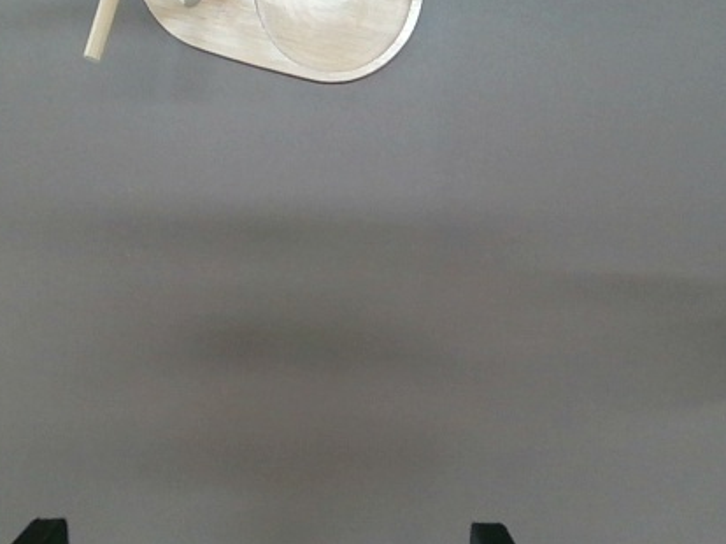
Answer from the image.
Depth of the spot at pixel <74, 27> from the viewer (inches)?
From where the picture was taken, the spot at pixel <74, 27> is about 20.3 inches away.
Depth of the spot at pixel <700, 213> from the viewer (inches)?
From where the picture was taken, the spot at pixel <700, 213> is about 23.2 inches away.
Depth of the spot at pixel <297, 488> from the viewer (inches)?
From where the picture was taken, the spot at pixel <297, 488> is about 25.1 inches away.
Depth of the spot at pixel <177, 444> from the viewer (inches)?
From where the picture was taken, the spot at pixel <177, 444> is about 24.3 inches away.
